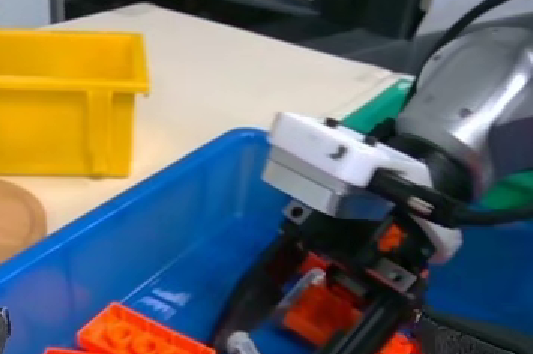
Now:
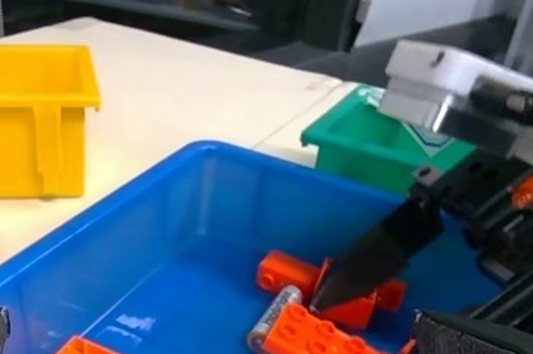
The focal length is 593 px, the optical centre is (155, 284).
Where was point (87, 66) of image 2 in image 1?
[140, 54]
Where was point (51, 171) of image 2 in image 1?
[101, 152]
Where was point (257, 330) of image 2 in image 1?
[280, 307]
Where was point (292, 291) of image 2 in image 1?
[317, 273]
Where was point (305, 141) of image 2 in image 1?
hidden
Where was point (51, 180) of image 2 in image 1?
[100, 160]
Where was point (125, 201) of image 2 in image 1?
[165, 182]
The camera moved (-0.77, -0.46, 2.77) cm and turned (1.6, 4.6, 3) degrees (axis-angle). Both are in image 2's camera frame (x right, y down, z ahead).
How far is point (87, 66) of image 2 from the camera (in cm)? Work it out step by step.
In image 1: (140, 54)
Lens distortion: small
Without the rotation = (140, 54) rotated by (-1.6, -4.6, -3) degrees = (81, 74)
Disparity in y = 74 - 66 = 8 px, too small to triangulate
Estimated depth ≈ 42.9 cm
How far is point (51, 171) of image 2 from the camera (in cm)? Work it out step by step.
In image 1: (101, 152)
Lens distortion: small
Without the rotation = (101, 152) rotated by (-1.6, -4.6, -3) degrees = (47, 172)
Disparity in x = 47 - 51 = -4 px, too small to triangulate
Estimated depth ≈ 39.8 cm
